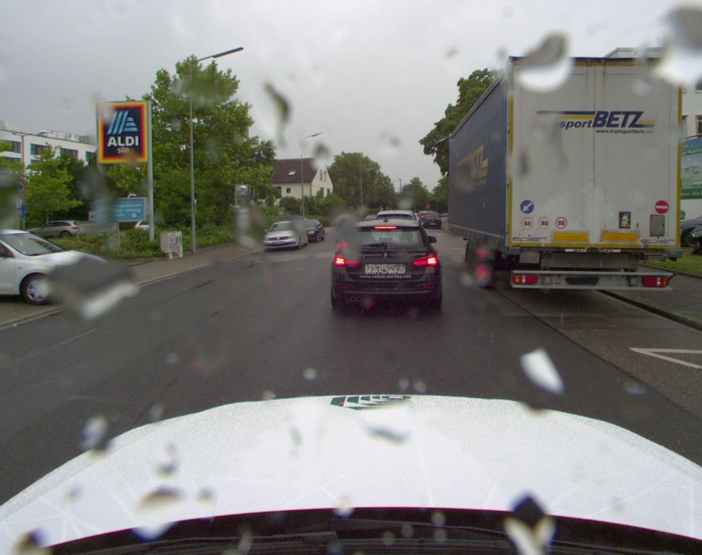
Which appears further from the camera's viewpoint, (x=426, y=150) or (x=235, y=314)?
(x=426, y=150)

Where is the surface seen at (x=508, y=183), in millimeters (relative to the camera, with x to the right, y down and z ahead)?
(2361, -1393, 7169)

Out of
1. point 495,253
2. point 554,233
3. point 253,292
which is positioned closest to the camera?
point 554,233

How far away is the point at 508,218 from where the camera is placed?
23.6 feet

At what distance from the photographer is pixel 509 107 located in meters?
6.99

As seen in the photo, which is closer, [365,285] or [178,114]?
[365,285]

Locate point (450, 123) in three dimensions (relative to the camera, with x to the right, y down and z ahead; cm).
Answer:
(746, -1137, 3516)

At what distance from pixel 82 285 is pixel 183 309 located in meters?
3.23

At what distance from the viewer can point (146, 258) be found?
18.0 m

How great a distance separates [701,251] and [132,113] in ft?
68.5

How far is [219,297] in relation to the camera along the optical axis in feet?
31.1

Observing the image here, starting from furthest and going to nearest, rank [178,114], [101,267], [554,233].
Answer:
[178,114] > [101,267] > [554,233]

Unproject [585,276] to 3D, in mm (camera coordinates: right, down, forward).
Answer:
(3546, -41, 7384)

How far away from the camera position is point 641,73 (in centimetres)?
676

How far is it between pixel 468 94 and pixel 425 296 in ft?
9.85

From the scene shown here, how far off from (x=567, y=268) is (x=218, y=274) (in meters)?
9.07

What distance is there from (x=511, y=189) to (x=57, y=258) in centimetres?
906

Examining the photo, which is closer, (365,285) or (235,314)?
(365,285)

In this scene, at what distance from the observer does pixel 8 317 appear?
883 cm

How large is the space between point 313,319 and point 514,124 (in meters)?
4.10

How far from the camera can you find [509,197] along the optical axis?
713 cm

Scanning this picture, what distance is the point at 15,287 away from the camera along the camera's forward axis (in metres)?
10.0

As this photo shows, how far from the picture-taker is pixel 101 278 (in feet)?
35.0
